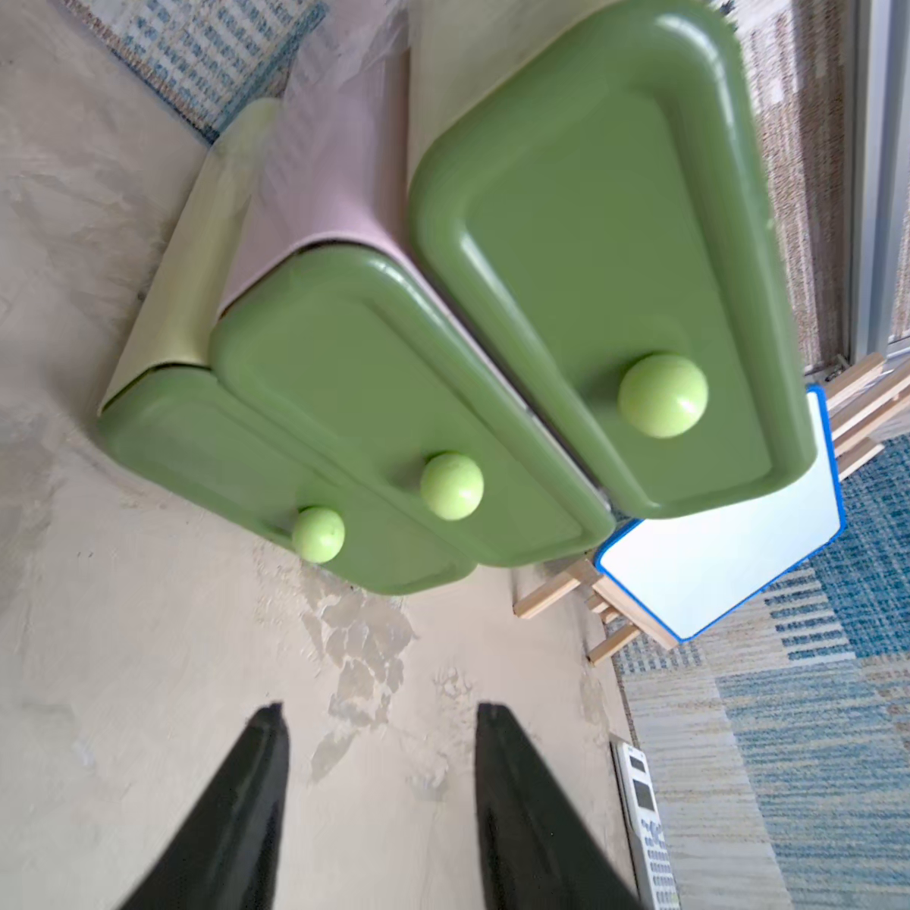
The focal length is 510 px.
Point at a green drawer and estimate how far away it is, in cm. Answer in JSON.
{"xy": [337, 349], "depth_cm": 14.9}
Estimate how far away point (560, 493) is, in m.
0.203
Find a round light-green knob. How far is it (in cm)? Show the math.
Location: (665, 387)
Opposite edges: (632, 367), (695, 423)
Size in the image = √((695 − 632)² + (423 − 367)²) = 84 px
Actual size ≈ 2.4 cm
Distance = focal length × actual size ÷ size in the image = 510 × 2.4 ÷ 84 = 14.6 cm
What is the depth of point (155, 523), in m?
0.215
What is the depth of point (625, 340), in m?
0.146
